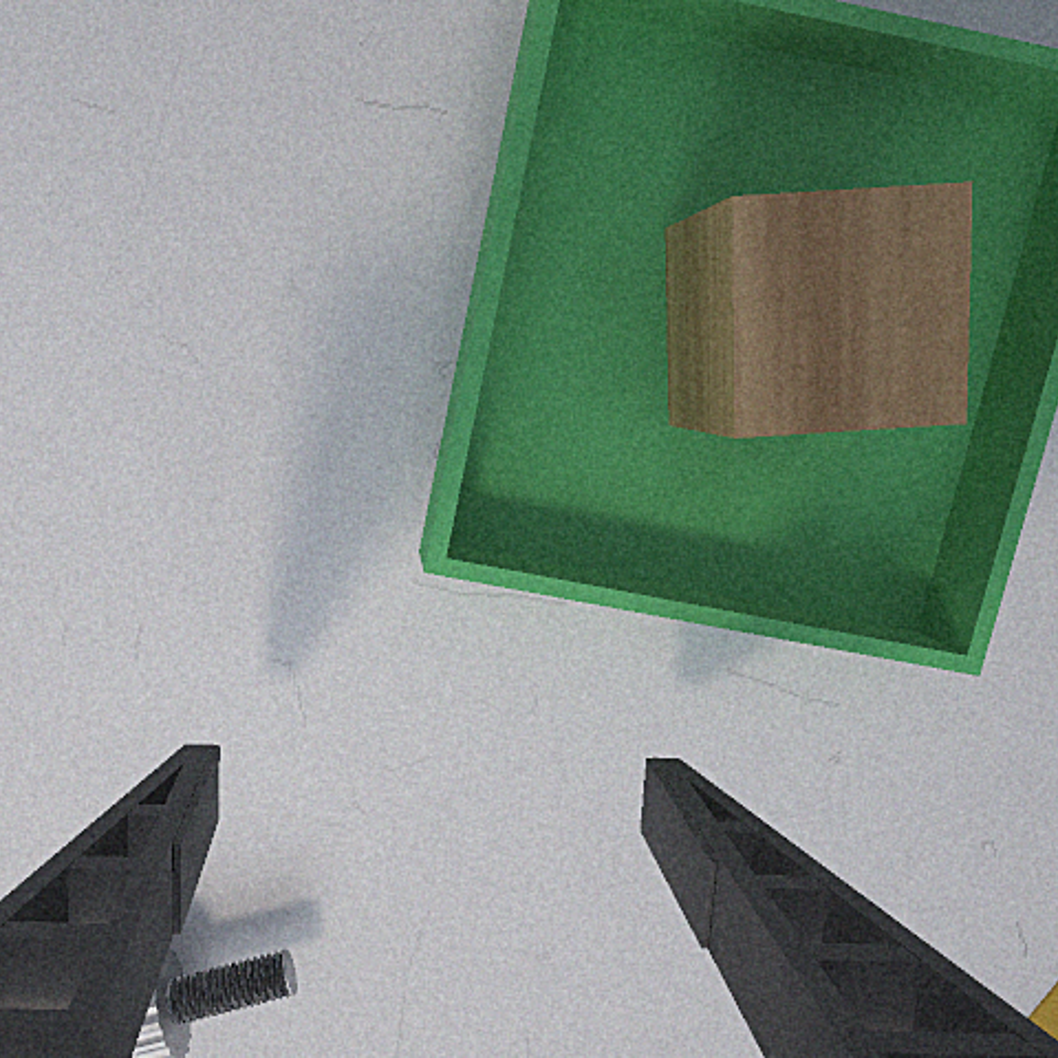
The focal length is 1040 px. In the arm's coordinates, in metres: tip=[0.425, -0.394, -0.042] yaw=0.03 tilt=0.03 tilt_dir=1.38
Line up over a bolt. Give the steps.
Bolt: at (208, 997)
Spot straight below the gripper: (423, 725)
Offset right in the image ≈ -0.035 m
Offset up in the image ≈ -0.044 m
Image right, in the arm's axes = (cos(yaw), sin(yaw)) = (cos(0.03), sin(0.03)) = (1.000, 0.030)
Image up, in the arm's axes = (-sin(yaw), cos(yaw)) = (-0.030, 1.000)
Move = offset right * image right + offset up * image up = -0.035 * (1.000, 0.030) + (-0.044) * (-0.030, 1.000) = (-0.034, -0.045) m
New position = tip + move = (0.425, -0.394) + (-0.034, -0.045) = (0.391, -0.439) m
Length of the move = sqrt((-0.034)^2 + (-0.045)^2) = 0.056 m
Lined up before the move (within 0.02 m)? 0.056 >= 0.02, so no
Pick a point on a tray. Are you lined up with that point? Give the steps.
Tray: at (598, 329)
Spot straight below the gripper: (423, 725)
Offset right in the image ≈ 0.025 m
Offset up in the image ≈ 0.070 m
Image right, in the arm's axes = (cos(yaw), sin(yaw)) = (cos(0.03), sin(0.03)) = (1.000, 0.030)
Image up, in the arm's axes = (-sin(yaw), cos(yaw)) = (-0.030, 1.000)
Move = offset right * image right + offset up * image up = 0.025 * (1.000, 0.030) + 0.070 * (-0.030, 1.000) = (0.023, 0.071) m
New position = tip + move = (0.425, -0.394) + (0.023, 0.071) = (0.448, -0.323) m
Length of the move = sqrt(0.023^2 + 0.071^2) = 0.075 m
Lined up (within 0.02 m)? 0.075 >= 0.02, so no
